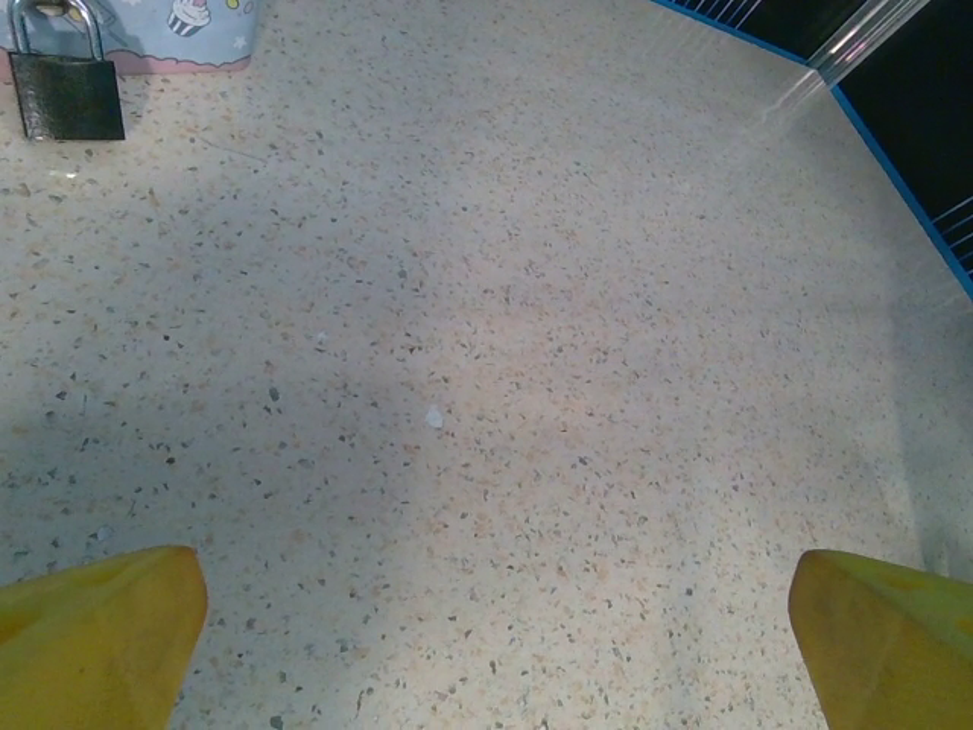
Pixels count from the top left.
### What forward advance puts the fingertips level with the padlock at (66, 95)?
162 millimetres

### Gripper needs to face the padlock at (66, 95). What's the shift across and up/down?
left 156 millimetres, then up 63 millimetres

